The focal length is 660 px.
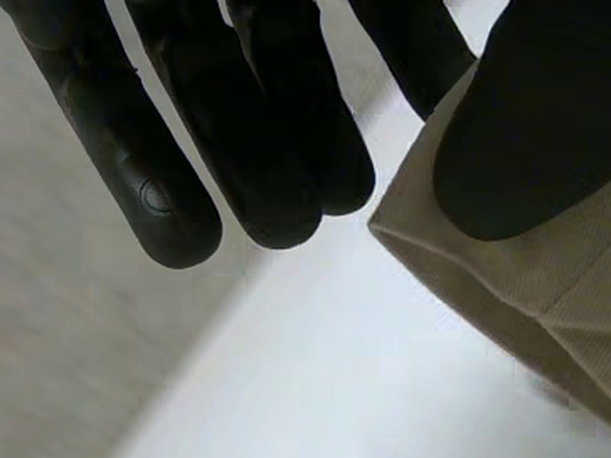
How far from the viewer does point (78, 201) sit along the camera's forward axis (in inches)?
26.08

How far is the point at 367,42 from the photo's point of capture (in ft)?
2.473

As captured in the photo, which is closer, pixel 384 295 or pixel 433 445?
pixel 433 445

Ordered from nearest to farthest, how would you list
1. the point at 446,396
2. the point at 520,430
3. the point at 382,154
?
the point at 520,430 → the point at 446,396 → the point at 382,154

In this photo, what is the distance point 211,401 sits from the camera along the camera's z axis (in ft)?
1.929

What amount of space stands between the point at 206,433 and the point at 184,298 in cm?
19.0

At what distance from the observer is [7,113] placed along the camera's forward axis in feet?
2.089

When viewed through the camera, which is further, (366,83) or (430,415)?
(366,83)

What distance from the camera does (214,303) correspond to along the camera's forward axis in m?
0.715

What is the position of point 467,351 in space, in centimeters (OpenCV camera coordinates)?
(8.7, 6.5, 34.6)

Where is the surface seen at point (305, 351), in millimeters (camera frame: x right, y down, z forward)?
(1, 92, 498)

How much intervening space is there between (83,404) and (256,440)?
0.283m

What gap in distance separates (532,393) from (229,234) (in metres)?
0.468

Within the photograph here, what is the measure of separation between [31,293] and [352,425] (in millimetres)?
399

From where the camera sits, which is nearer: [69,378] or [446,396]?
[446,396]

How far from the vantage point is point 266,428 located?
466mm

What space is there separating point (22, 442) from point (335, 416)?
0.401 m

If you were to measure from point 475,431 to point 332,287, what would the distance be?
244mm

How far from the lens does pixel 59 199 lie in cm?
65.6

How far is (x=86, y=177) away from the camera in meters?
0.663

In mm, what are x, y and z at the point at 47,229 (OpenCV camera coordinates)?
(-247, 2, 655)

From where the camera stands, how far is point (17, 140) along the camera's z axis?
641 mm

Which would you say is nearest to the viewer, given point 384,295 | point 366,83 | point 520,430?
point 520,430
